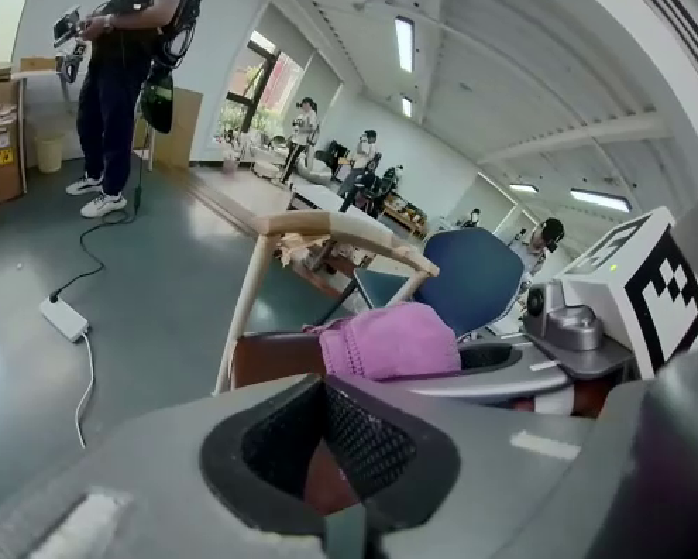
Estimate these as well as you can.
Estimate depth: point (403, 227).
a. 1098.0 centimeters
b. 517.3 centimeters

b

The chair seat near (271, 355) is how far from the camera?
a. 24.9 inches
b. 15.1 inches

b

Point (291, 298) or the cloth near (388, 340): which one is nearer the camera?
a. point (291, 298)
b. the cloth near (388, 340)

b

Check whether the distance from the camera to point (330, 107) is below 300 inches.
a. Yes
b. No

a

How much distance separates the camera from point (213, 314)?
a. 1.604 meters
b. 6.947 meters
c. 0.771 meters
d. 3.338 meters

c

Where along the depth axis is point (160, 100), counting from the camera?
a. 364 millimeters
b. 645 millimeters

b

